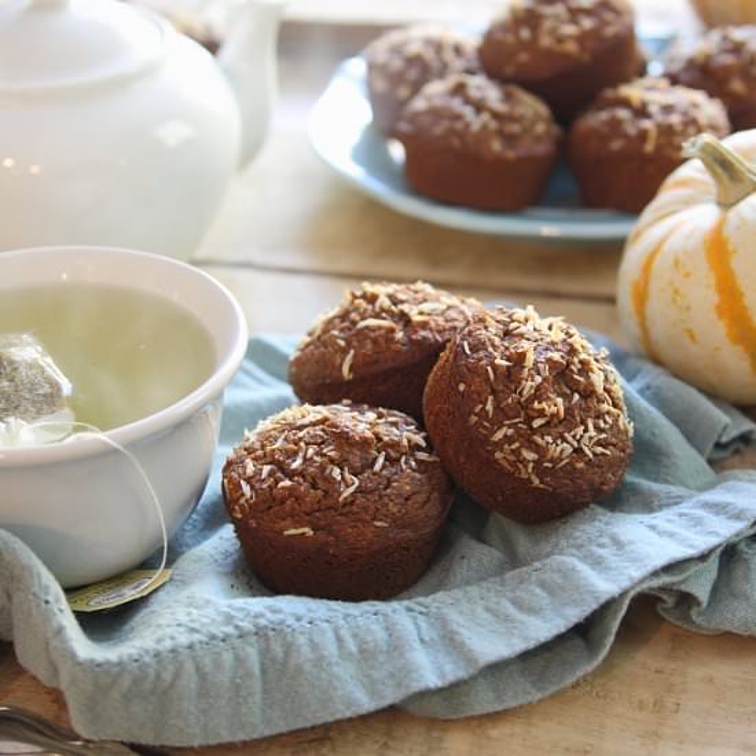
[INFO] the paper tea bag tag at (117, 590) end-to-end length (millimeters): 32
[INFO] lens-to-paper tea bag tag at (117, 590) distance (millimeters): 543
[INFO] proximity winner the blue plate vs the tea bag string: tea bag string
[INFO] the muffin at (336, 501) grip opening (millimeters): 69
